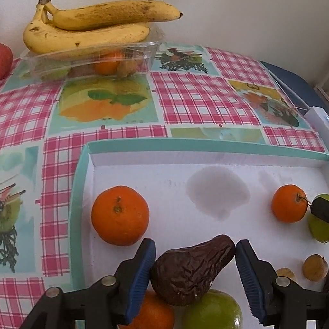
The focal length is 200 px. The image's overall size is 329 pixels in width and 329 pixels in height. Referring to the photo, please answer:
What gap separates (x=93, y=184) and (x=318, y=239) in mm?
218

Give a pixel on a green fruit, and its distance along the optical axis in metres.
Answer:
[212,325], 0.080 metres

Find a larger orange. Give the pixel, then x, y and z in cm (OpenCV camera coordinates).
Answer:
(120, 215), at (-2.7, 3.0, 11.3)

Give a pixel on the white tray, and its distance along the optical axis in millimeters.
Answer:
(83, 170), 138 millimeters

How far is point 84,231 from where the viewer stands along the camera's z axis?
123mm

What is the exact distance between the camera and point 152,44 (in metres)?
0.201

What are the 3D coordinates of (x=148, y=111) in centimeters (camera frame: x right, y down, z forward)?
(-1.9, -5.6, 20.6)

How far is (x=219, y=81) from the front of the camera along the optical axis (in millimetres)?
288

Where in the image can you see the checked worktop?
(183, 93)

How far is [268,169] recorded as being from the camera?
0.193m

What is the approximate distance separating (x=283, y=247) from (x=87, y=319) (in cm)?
16.9

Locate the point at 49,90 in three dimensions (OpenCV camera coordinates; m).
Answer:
(-0.154, -0.101, 0.217)

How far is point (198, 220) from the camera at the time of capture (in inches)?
5.91

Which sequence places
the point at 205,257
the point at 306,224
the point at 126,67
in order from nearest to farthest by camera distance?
the point at 205,257 < the point at 306,224 < the point at 126,67

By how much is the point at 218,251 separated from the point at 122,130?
5.43 inches

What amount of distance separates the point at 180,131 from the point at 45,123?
0.143m

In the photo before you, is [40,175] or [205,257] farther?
[40,175]

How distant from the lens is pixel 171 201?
156mm

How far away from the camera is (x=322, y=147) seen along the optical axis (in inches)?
9.35

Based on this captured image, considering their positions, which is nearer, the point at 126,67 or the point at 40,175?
the point at 40,175

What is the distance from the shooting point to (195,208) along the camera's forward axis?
156 mm
